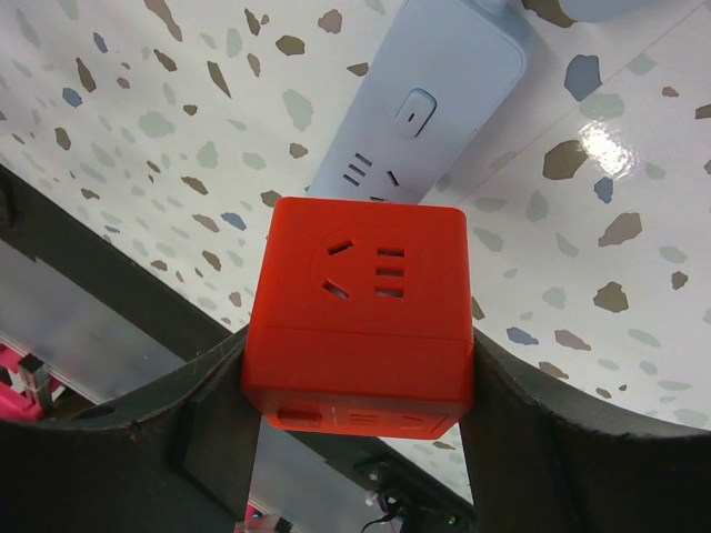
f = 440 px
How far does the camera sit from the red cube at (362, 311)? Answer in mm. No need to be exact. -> 114
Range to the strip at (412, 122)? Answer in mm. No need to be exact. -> 158
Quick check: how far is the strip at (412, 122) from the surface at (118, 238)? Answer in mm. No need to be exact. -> 302
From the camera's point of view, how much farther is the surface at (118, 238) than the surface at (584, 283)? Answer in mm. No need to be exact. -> 151
